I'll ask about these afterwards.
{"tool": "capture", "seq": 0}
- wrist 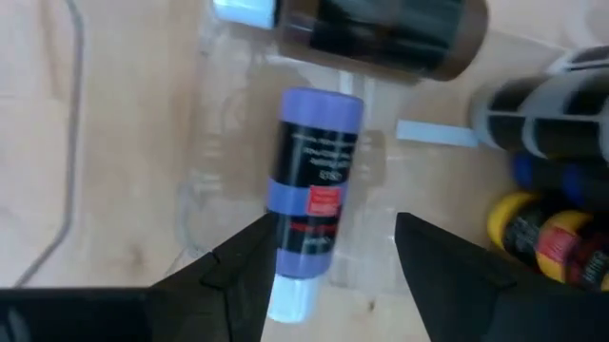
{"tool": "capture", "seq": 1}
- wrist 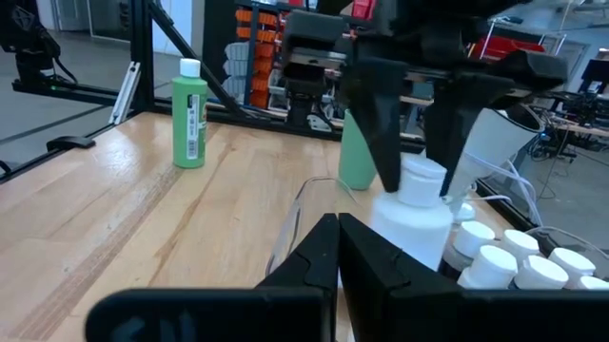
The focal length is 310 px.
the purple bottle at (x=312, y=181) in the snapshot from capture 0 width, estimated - 3.0 centimeters
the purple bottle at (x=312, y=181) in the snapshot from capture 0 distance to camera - 12.0 centimeters
